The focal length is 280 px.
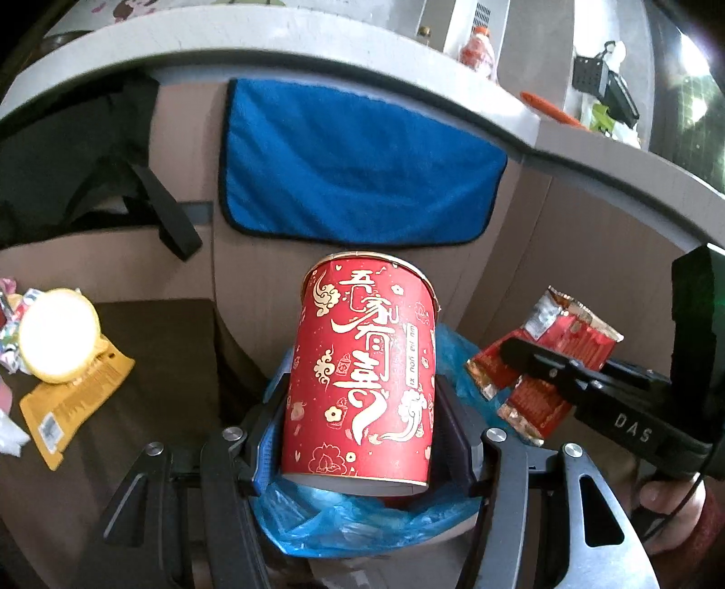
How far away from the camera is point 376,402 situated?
0.248ft

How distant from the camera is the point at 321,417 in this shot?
7.4 cm

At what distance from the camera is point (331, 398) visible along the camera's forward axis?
3.00 inches

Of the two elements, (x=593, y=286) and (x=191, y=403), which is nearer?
(x=191, y=403)

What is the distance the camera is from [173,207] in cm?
20.7

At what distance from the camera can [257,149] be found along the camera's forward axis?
0.218 metres

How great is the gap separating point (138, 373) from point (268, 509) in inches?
6.68

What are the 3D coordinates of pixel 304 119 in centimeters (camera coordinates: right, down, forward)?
(-5.7, -17.9, 21.9)

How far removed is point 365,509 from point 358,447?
0.441 feet

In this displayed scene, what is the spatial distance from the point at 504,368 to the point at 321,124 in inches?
10.27

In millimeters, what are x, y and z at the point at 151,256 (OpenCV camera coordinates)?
(-240, -55, 244)

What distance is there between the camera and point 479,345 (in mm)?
465

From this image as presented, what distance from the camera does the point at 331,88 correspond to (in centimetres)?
21.2

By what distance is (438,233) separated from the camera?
354 millimetres

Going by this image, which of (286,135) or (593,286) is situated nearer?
(286,135)

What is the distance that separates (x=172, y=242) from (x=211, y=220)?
0.162 ft

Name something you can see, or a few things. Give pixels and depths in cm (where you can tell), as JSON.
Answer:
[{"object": "dark low table", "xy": [158, 344], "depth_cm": 22.3}, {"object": "round pale lid", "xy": [59, 335]}, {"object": "blue towel", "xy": [358, 167], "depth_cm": 26.7}, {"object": "red paper cup", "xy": [362, 363], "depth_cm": 8.2}, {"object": "blue trash bag", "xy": [345, 521], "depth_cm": 14.3}, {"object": "crumpled red snack wrapper", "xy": [566, 335], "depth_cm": 13.9}]

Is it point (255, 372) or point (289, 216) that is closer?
point (289, 216)
